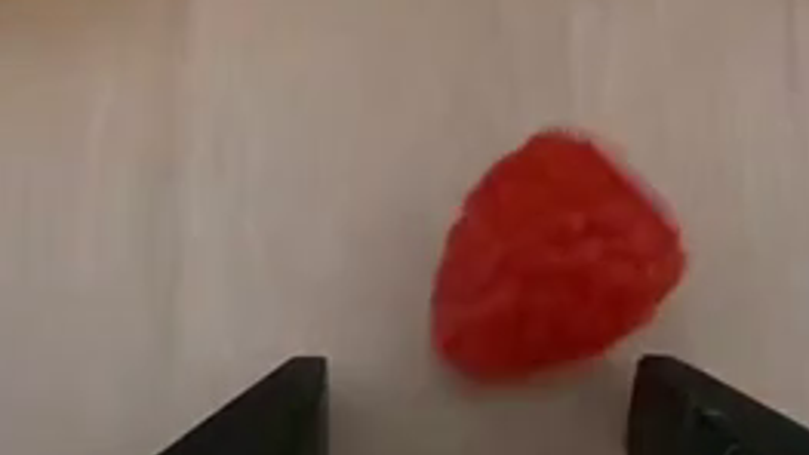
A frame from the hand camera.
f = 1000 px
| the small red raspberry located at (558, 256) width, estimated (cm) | 2.8 |
